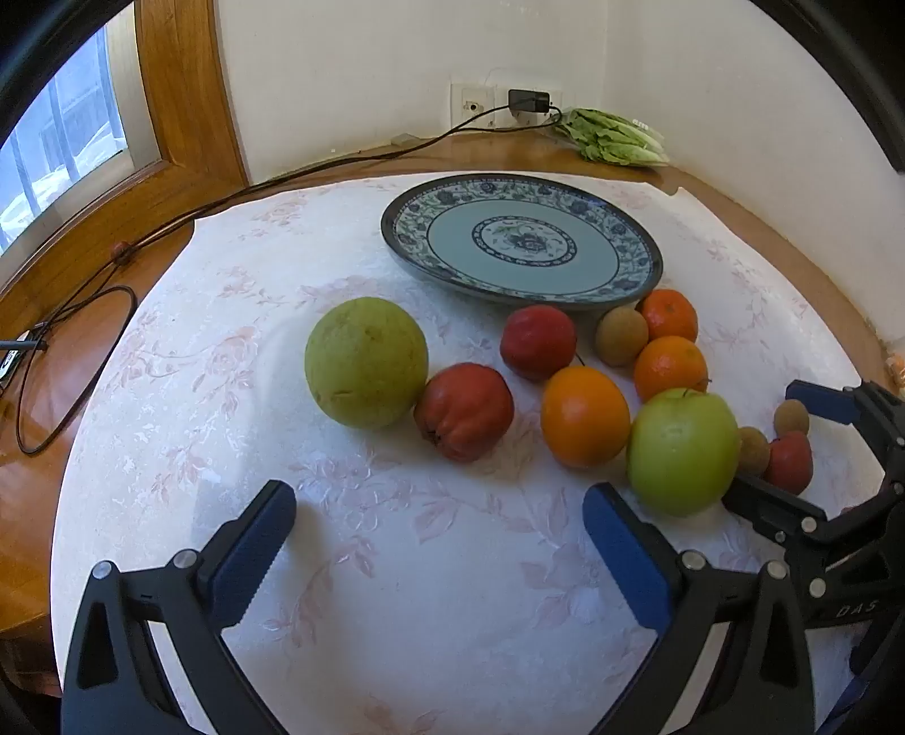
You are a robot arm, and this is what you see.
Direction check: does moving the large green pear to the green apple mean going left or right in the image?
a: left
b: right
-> b
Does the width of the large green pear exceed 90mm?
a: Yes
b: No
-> b
